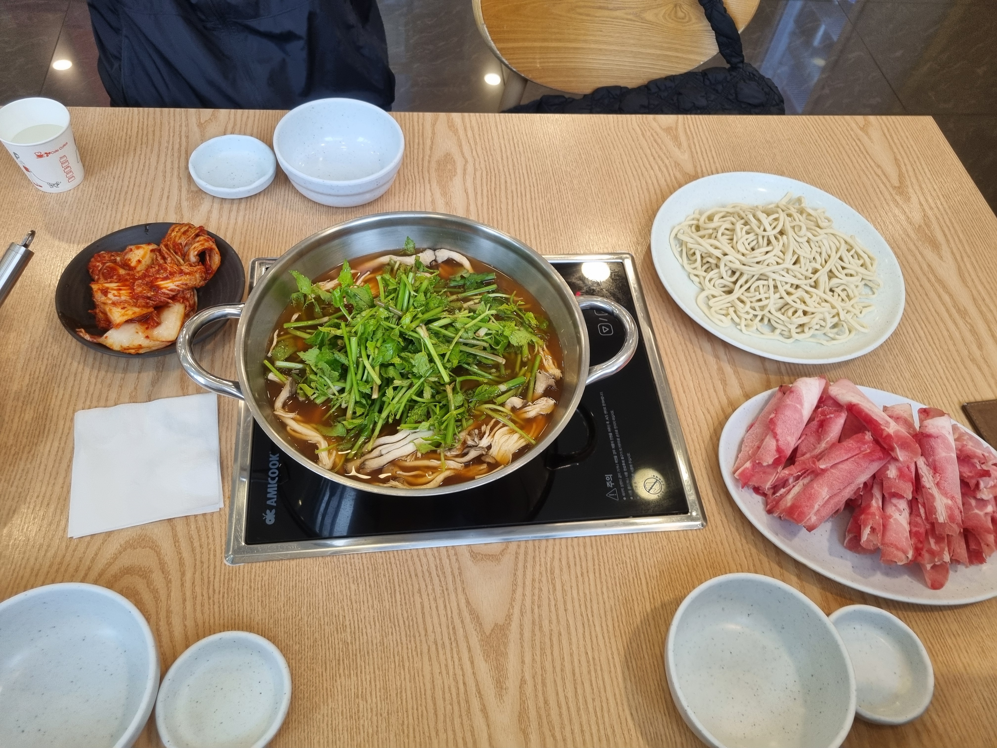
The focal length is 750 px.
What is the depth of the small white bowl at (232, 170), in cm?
83.3
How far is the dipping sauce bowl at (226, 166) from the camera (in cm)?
83.3
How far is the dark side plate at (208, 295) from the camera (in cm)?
73.0
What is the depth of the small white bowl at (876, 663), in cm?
60.9
